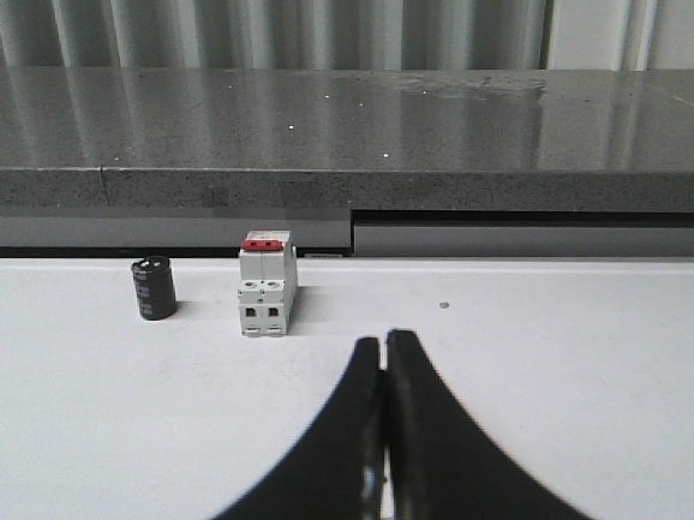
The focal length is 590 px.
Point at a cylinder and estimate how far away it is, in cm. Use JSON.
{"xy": [154, 287], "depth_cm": 48.1}
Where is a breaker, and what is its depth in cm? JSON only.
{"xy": [265, 282], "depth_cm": 46.3}
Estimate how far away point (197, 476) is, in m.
0.347
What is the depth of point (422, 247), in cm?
59.6
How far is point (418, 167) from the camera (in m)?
0.556
